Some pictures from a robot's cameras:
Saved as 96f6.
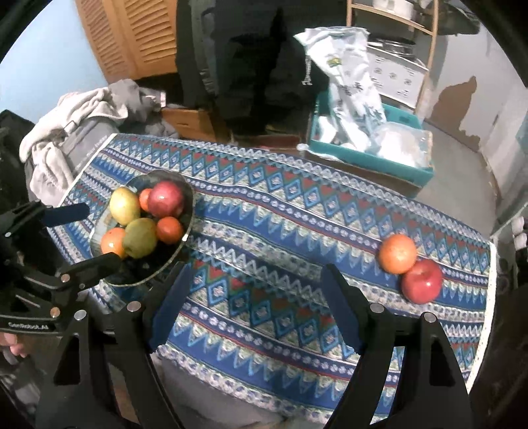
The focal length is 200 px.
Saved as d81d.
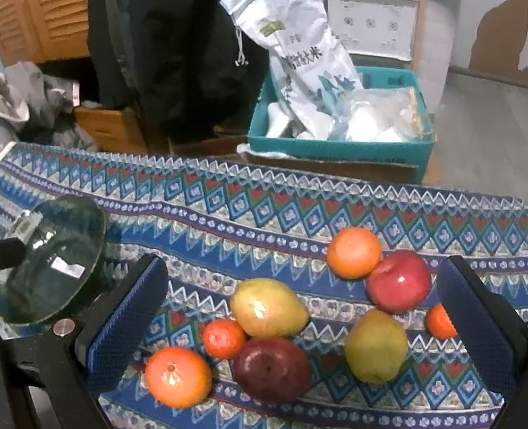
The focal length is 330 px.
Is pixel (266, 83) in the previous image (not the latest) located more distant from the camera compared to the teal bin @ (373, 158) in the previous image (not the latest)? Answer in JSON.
{"value": true}
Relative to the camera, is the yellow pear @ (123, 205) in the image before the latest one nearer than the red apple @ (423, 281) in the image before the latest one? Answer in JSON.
{"value": false}
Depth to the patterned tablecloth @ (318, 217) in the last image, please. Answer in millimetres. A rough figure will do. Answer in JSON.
{"value_mm": 440}
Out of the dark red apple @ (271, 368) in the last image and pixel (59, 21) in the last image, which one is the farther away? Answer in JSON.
{"value": "pixel (59, 21) in the last image"}
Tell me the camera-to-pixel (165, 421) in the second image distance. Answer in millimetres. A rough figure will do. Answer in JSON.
{"value_mm": 281}
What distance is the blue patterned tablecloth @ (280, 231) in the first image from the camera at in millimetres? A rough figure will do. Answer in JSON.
{"value_mm": 318}
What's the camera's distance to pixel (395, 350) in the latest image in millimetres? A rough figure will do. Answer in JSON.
{"value_mm": 279}
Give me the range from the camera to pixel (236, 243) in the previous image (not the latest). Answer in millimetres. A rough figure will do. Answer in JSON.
{"value_mm": 302}
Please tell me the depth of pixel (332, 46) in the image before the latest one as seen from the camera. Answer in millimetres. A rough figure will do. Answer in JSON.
{"value_mm": 334}
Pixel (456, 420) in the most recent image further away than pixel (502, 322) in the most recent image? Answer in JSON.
{"value": true}
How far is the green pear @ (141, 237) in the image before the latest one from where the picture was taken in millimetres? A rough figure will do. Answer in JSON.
{"value_mm": 285}
